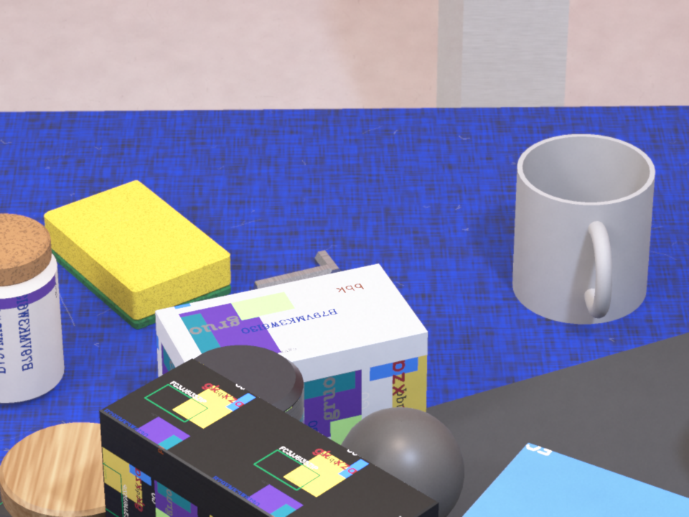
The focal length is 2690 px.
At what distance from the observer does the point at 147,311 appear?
161.7 centimetres

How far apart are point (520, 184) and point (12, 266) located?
313 millimetres

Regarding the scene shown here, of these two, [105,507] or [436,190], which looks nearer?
[105,507]

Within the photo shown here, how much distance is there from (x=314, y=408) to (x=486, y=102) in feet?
4.264

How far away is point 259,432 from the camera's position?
3.924 ft

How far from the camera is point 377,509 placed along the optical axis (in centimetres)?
115.0

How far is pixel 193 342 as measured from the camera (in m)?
1.478

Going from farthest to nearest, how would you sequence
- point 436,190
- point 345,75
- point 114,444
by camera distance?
1. point 345,75
2. point 436,190
3. point 114,444

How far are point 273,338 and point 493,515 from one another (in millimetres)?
456

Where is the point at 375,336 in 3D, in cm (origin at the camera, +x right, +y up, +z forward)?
(1.7, -4.3, 148.2)

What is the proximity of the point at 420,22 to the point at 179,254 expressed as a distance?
1942 millimetres

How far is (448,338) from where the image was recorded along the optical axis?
161.3 cm

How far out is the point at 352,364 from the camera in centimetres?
148.0

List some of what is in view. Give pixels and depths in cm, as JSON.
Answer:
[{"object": "mug", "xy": [581, 239], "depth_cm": 159.3}]

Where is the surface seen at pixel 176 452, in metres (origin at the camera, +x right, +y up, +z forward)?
(-0.074, -0.085, 1.184)

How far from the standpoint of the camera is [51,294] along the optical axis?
1530 millimetres

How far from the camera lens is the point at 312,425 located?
1.492 meters
